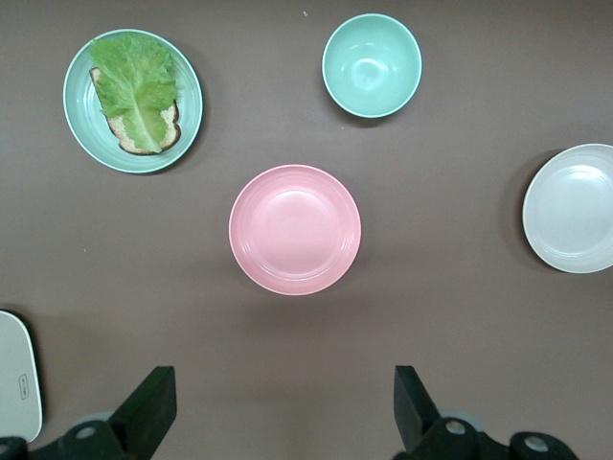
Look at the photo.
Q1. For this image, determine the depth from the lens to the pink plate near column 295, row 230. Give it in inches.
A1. 22.8 in.

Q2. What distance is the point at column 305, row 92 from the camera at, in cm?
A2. 55.4 cm.

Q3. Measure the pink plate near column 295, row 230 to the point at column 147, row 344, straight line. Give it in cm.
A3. 30.9 cm.

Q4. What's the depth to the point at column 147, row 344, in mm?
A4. 605 mm.

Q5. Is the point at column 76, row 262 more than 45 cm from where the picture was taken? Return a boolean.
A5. True

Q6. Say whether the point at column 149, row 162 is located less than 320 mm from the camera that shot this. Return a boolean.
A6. False

